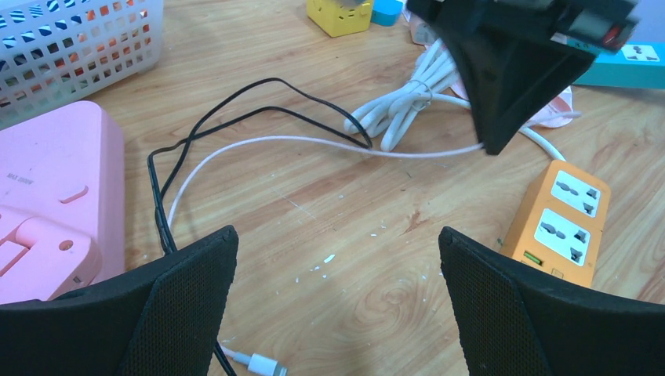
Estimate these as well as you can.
[request] Does the yellow cube at column 340, row 19 sit sideways between the orange socket strip at column 555, row 233 and the image's right edge?
[reply] no
[request] Suppose wrapping paper unrolled sideways across the frame reached the orange socket strip at column 555, row 233 first and the yellow cube at column 340, row 19 second. Which edge, right or left, did it start at?
[reply] right
[request] If the orange socket strip at column 555, row 233 were moved to exactly where the yellow cube at column 340, row 19 is, would it look smaller in the photo?
[reply] yes
